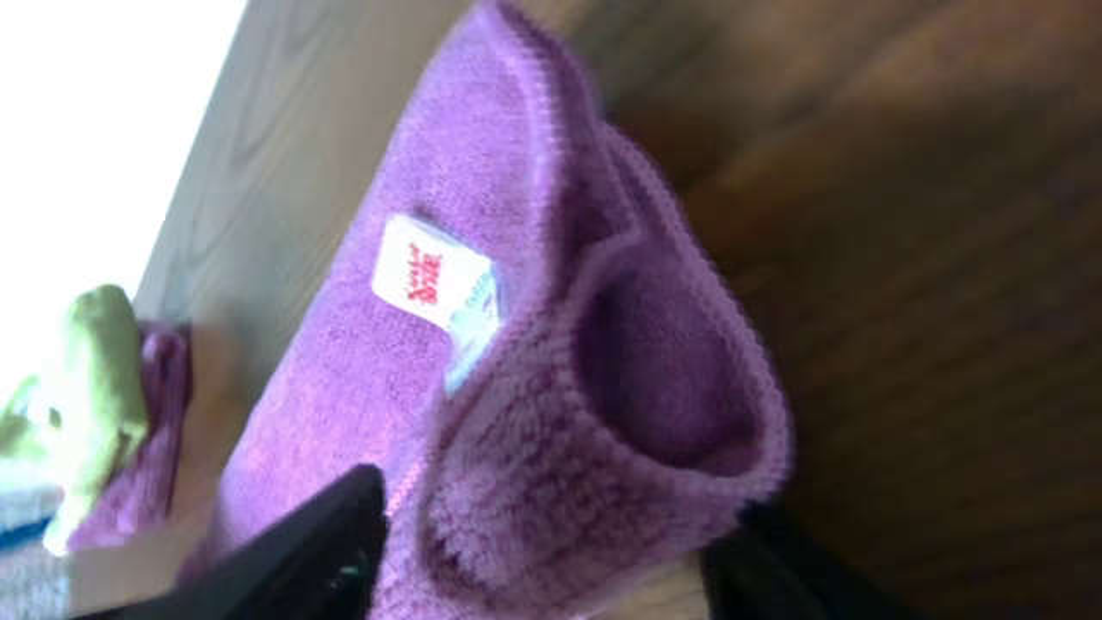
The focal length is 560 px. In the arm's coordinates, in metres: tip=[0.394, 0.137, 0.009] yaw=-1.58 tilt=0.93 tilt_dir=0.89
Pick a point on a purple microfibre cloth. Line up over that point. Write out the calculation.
Purple microfibre cloth: at (131, 507)
Where the gripper would land: (628, 491)
Gap right in the image ≈ -0.384 m
Gap up in the image ≈ -0.073 m
Image right, in the arm's axes = (cos(yaw), sin(yaw)) = (cos(-1.58), sin(-1.58)) = (-0.009, -1.000)
Image up, in the arm's axes = (-sin(yaw), cos(yaw)) = (1.000, -0.009)
Move = gap right × image right + gap up × image up = -0.384 × (-0.009, -1.000) + (-0.073) × (1.000, -0.009) = (-0.070, 0.385) m
New position = tip + move = (0.394, 0.137) + (-0.070, 0.385) = (0.324, 0.522) m
Length of the move = √((-0.070)² + 0.385²) = 0.391 m
Lined up before moving (within 0.02 m)? 0.391 ≥ 0.02, so no
